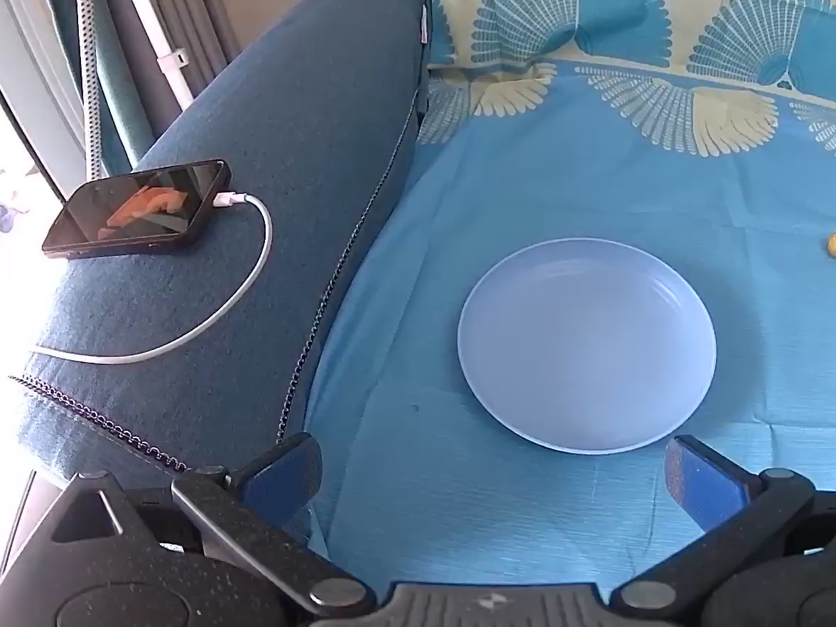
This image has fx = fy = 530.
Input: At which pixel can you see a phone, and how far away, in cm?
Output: (136, 208), 29.0 cm
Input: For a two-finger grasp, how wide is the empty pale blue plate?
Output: 19.3 cm
